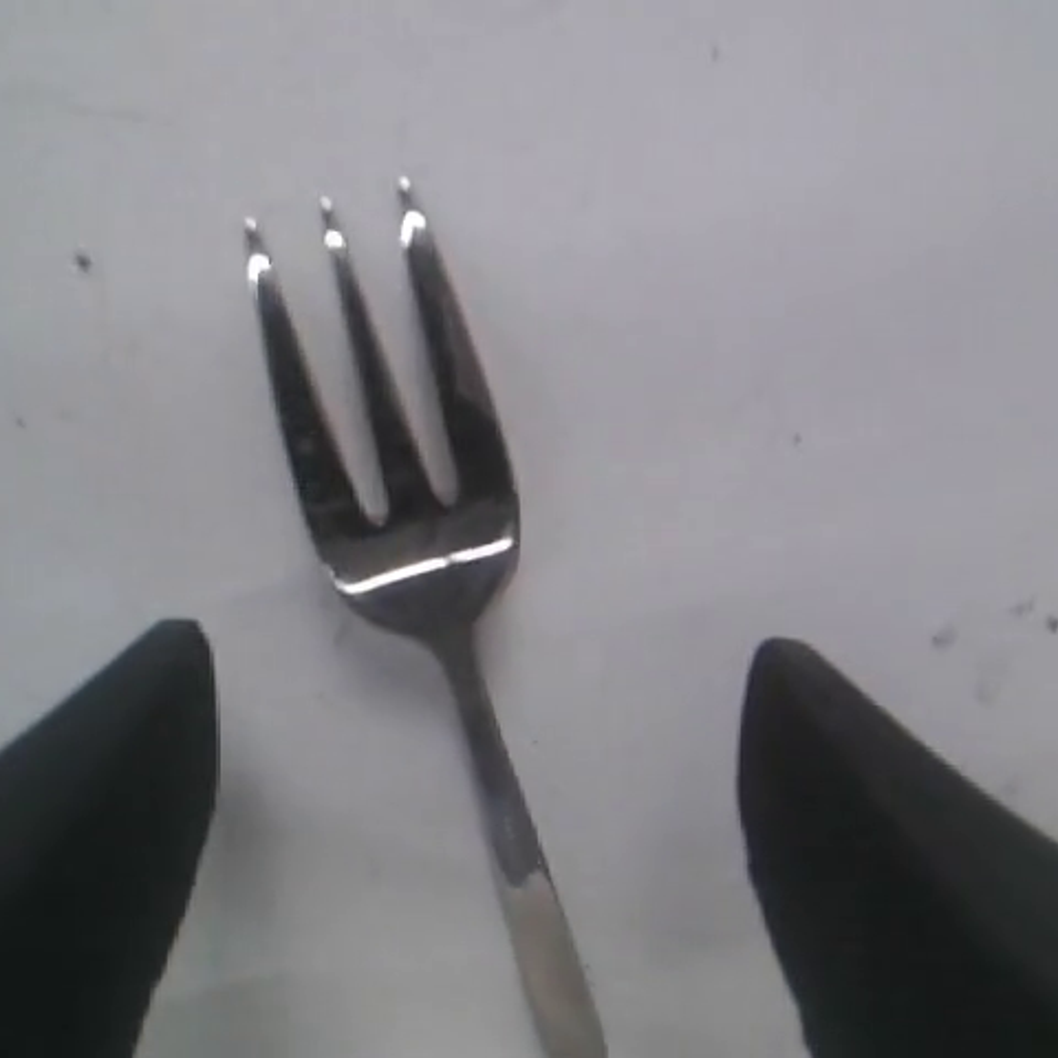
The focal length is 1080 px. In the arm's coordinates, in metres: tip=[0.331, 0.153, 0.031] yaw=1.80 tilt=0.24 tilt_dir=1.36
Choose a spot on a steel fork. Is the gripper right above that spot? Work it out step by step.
Steel fork: pixel (395, 488)
Spot straight below the gripper: (454, 645)
Offset right in the picture: about -0.007 m
Offset up in the picture: about 0.022 m
Picture right, in the arm's axes = (cos(yaw), sin(yaw)) = (cos(1.80), sin(1.80)) = (-0.227, 0.974)
Picture up, in the arm's axes = (-sin(yaw), cos(yaw)) = (-0.974, -0.227)
Move = offset right * picture right + offset up * picture up = -0.007 * (-0.227, 0.974) + 0.022 * (-0.974, -0.227) = (-0.020, -0.012) m
Goal = tip + move = (0.331, 0.153) + (-0.020, -0.012) = (0.311, 0.141) m
Length of the move = sqrt((-0.020)^2 + (-0.012)^2) = 0.023 m
Lined up (within 0.02 m)? 0.023 >= 0.02, so no
